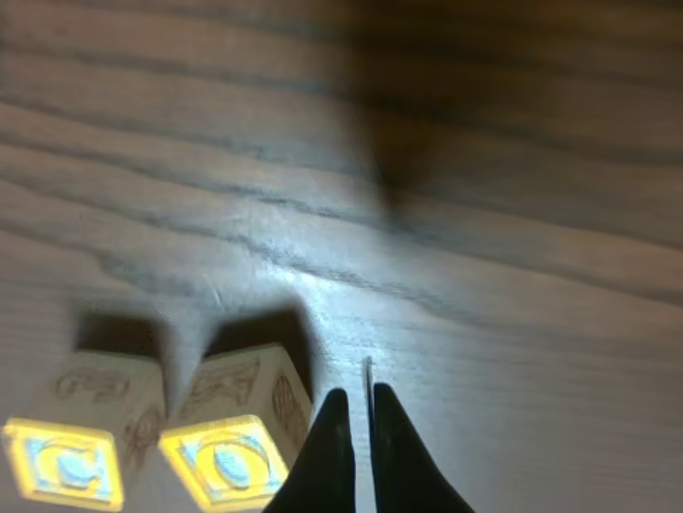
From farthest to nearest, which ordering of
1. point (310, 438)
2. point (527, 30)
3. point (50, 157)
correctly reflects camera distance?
point (50, 157) > point (527, 30) > point (310, 438)

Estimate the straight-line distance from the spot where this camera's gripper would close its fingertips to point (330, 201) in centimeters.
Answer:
5.4

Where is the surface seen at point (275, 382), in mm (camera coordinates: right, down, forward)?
(-18, 35, 128)

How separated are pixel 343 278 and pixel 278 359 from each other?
0.032 metres

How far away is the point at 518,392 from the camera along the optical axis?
140 millimetres

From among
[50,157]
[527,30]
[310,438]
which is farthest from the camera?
[50,157]

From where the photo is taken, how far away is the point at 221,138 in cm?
11.4

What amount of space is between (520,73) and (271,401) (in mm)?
101

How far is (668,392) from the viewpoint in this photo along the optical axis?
0.442 ft

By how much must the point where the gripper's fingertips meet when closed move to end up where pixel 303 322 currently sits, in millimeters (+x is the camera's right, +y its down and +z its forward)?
(-12, -15, 41)

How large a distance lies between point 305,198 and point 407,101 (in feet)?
0.114

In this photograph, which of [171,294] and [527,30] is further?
[171,294]

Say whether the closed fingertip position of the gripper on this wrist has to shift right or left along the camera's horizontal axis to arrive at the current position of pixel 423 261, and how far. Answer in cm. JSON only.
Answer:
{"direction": "right", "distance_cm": 2.1}

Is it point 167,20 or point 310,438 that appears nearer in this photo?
point 310,438

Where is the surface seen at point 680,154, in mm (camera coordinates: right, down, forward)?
(79, -24, 106)

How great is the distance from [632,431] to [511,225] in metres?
0.082

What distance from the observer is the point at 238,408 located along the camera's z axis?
0.120 meters

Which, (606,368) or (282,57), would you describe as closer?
(282,57)

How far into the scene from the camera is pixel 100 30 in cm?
10.6

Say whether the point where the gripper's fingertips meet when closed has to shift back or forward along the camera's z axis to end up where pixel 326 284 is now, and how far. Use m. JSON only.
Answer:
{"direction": "forward", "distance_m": 0.035}

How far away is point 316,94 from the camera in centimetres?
10.8

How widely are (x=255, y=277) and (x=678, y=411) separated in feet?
0.435

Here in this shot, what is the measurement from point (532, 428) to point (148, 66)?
15.0 centimetres

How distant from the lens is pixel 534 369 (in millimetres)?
136

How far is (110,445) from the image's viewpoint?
123 millimetres

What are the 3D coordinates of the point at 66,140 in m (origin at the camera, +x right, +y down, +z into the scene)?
(-0.071, -0.030, 0.118)

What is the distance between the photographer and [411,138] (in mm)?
110
